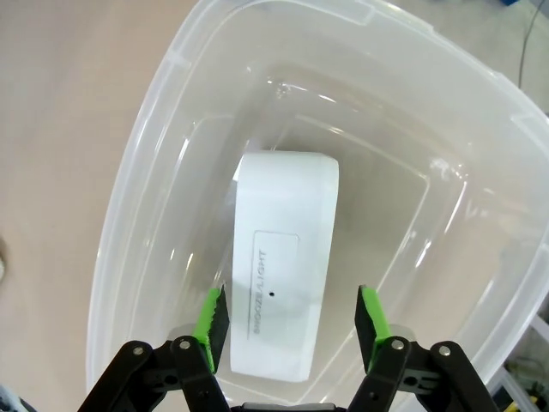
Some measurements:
Does the bare clock measure wider than 30 millimetres across?
A. No B. Yes
Answer: B
What's the distance from my viewpoint to the bare clock?
A. 151 millimetres B. 284 millimetres C. 80 millimetres
Answer: A
